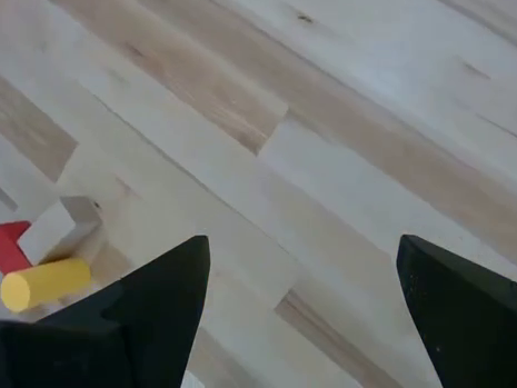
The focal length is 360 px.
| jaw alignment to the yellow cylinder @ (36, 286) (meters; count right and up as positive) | -0.188, -0.106 |
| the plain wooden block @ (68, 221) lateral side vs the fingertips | left |
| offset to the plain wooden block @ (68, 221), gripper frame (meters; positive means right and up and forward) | -0.175, -0.069, 0.168 |
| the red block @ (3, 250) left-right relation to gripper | left |
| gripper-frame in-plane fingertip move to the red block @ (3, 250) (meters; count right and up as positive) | -0.242, -0.101 |
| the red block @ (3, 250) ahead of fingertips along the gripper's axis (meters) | 0.176 |
